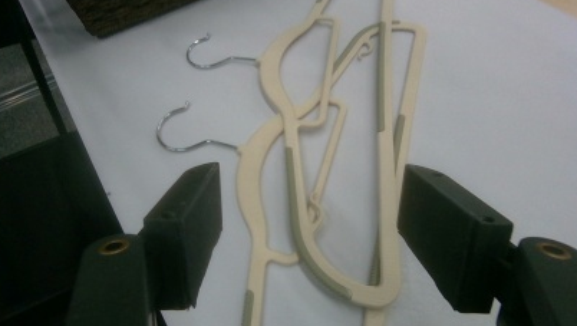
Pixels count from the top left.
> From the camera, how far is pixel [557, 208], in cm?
23 centimeters.
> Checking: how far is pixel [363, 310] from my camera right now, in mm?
198 millimeters.
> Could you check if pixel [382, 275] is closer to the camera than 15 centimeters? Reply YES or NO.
NO.
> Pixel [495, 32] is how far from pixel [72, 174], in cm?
49 centimeters.
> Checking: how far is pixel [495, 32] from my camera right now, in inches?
13 inches.
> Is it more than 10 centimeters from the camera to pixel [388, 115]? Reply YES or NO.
YES.
